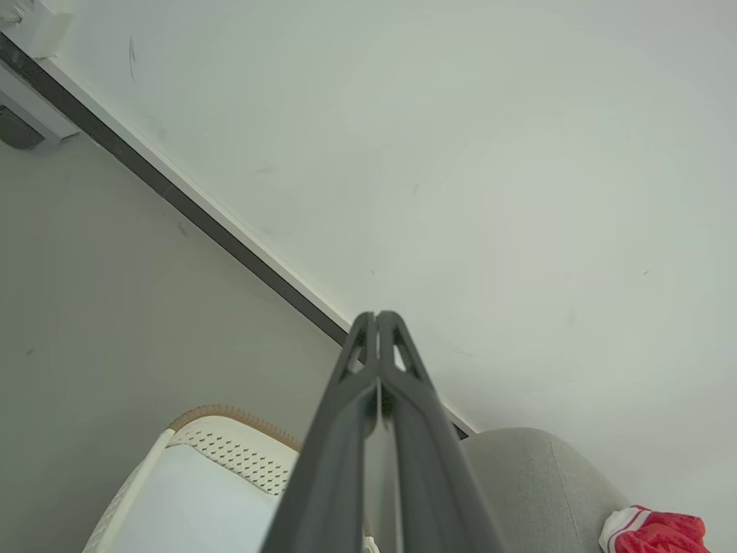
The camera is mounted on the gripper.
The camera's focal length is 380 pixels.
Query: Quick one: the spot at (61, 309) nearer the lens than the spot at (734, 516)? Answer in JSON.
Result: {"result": true}
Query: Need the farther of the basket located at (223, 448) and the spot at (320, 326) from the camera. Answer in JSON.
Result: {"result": "spot at (320, 326)"}
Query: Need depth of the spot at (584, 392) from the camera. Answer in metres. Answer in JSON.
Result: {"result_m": 0.861}
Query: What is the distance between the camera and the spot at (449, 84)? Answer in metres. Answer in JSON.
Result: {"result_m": 0.568}
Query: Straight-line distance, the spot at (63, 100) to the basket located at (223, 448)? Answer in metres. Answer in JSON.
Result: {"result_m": 0.638}
